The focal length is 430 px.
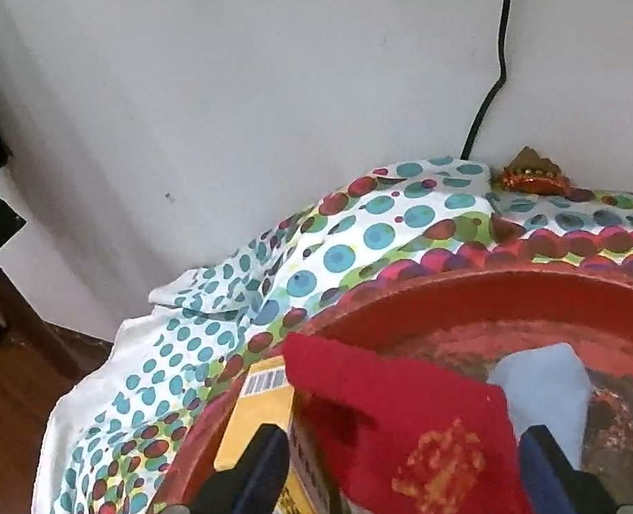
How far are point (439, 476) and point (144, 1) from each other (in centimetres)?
56.4

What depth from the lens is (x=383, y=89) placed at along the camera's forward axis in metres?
0.389

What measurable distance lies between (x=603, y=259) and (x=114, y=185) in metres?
0.732

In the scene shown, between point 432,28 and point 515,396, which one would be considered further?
point 432,28

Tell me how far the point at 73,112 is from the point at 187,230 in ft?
1.003

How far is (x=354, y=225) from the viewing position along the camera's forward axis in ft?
1.143

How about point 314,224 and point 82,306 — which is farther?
point 82,306

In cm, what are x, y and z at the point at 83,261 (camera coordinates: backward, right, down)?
(-97.6, -60.0, -0.9)

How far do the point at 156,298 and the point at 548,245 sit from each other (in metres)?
0.598

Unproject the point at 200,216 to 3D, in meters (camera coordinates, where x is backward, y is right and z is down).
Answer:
(-0.645, -0.181, -0.065)

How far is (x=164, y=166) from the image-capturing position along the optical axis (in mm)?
605

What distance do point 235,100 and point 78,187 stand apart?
0.485m

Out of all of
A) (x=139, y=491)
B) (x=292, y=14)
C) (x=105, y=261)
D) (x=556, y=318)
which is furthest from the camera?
(x=105, y=261)

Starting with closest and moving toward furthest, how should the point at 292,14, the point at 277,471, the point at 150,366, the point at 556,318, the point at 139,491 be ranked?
the point at 277,471
the point at 556,318
the point at 139,491
the point at 292,14
the point at 150,366

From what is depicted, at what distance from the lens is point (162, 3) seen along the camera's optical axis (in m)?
0.423

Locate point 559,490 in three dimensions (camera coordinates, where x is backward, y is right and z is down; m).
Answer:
(-0.070, 0.051, 0.050)

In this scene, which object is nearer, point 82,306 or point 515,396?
point 515,396

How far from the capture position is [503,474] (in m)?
0.115

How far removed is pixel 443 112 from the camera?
375 millimetres

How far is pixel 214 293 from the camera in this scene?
1.961ft

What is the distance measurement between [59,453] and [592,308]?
0.619 metres

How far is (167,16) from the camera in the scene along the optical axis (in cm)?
43.3

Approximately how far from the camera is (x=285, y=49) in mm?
405
